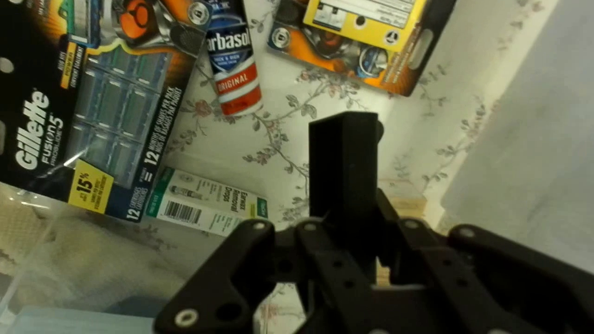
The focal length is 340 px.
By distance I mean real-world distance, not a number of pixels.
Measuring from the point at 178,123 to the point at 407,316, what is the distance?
0.884 feet

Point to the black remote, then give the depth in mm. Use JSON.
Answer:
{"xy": [343, 162], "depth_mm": 136}

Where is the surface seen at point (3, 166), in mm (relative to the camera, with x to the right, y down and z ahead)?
(-235, -3, 271)

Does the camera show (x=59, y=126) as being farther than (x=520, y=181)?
Yes

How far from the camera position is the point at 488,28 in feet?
0.949

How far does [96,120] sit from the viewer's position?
26.8 centimetres

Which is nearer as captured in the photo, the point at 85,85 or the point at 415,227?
the point at 415,227

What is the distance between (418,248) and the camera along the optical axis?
0.106 m

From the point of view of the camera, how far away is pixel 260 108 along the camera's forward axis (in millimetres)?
280

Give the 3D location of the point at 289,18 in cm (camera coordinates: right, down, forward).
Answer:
(-0.7, -11.5, 25.8)

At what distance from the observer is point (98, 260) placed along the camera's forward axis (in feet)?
0.964

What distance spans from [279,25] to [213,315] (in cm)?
22.9

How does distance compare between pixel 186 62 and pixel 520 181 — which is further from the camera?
pixel 186 62

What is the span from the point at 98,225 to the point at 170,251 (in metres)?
0.071

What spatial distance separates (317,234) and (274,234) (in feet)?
0.051

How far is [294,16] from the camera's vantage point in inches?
10.16

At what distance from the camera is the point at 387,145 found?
1.086 feet

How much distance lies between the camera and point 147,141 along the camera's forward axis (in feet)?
0.919
